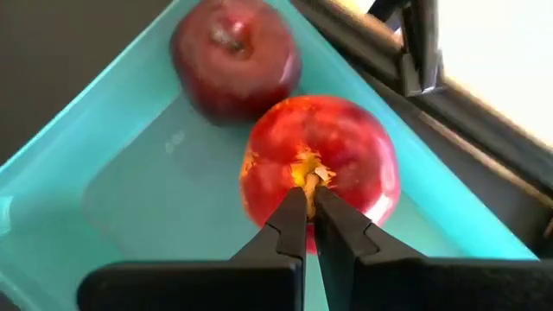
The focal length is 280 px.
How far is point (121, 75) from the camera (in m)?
0.14
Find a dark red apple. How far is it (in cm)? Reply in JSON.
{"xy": [233, 56], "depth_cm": 12.8}
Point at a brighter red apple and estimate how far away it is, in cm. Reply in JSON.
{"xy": [324, 160], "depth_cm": 10.8}
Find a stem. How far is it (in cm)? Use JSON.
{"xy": [308, 175], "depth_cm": 10.6}
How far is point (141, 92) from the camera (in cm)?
16.6
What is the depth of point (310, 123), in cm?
11.3
